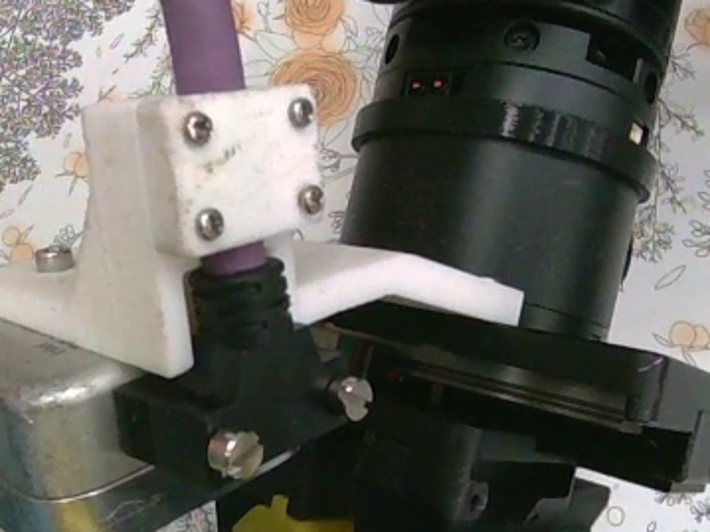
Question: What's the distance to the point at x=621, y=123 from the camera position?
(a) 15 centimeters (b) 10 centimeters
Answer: a

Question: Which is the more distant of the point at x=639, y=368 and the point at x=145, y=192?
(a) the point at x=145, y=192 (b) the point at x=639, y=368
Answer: b

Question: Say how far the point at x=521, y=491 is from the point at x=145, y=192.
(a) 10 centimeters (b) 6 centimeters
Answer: a

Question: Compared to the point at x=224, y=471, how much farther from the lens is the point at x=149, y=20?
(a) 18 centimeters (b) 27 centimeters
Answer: b

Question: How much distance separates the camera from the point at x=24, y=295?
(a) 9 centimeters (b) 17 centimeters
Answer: a

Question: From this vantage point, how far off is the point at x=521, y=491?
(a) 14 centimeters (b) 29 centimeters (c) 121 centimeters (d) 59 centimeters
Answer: a

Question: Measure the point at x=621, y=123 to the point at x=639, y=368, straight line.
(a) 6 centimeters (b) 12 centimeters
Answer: a

